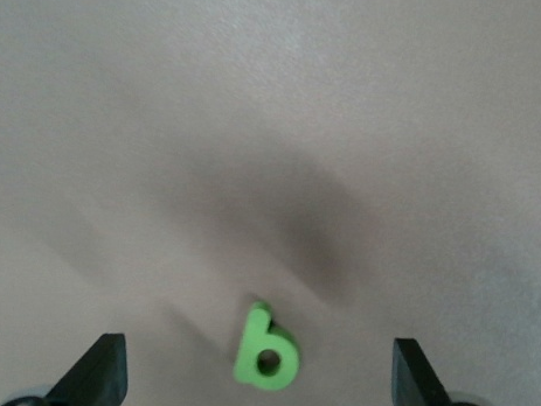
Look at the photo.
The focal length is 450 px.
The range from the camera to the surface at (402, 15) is 16.5 centimeters.
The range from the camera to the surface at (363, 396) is 18.9 centimeters.
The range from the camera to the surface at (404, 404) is 13.5 centimeters.
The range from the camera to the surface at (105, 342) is 14.9 centimeters.
